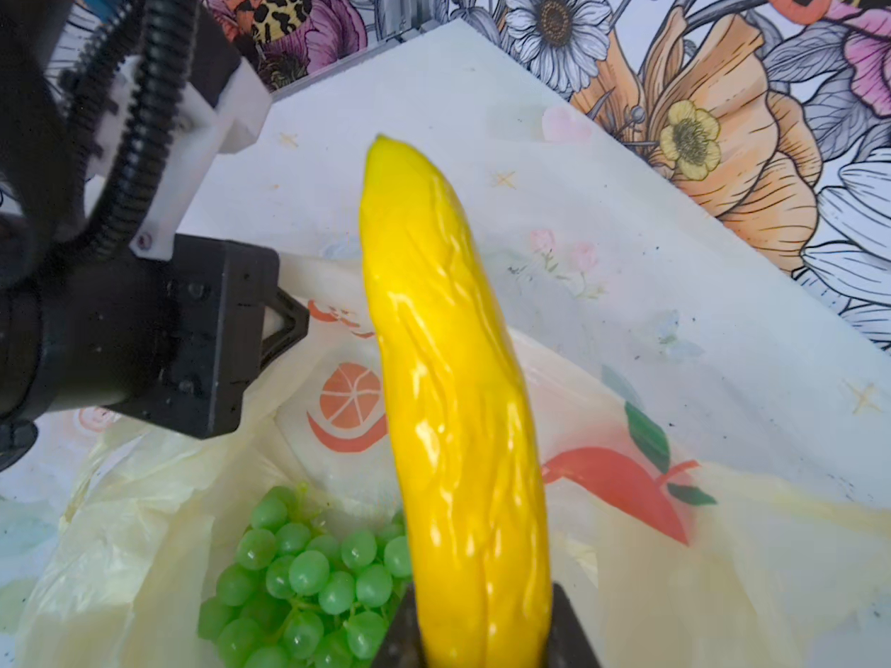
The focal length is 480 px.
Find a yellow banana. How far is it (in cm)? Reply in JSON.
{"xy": [461, 422], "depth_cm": 7.4}
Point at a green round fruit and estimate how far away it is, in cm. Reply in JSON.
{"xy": [258, 542], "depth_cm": 24.7}
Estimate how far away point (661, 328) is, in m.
0.373
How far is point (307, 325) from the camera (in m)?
0.258
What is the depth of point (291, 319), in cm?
24.7
